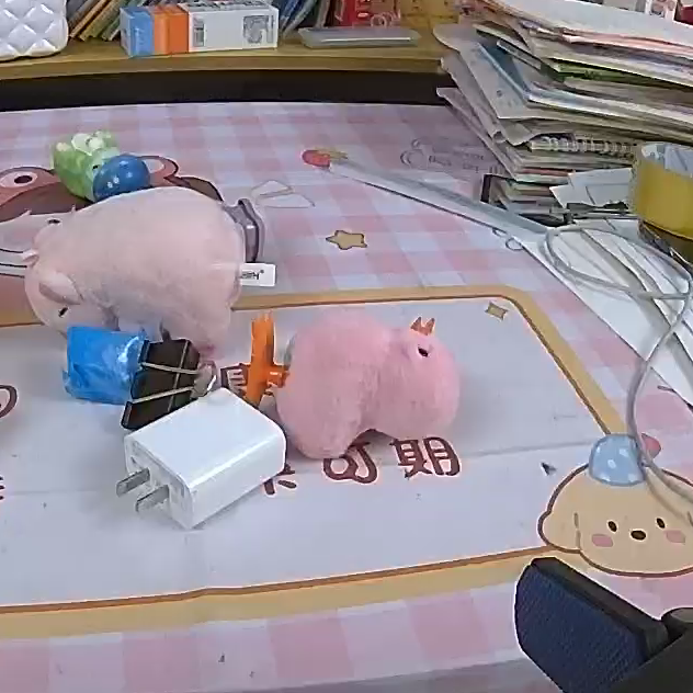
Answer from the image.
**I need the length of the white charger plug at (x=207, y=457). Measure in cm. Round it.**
7 cm

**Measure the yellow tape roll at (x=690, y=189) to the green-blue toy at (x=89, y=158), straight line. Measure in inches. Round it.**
17 in

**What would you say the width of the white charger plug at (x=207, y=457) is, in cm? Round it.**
5 cm

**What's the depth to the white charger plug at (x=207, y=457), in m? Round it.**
0.32 m

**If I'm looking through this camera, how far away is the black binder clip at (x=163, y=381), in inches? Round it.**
15 in

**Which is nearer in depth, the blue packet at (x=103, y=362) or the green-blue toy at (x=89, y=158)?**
the blue packet

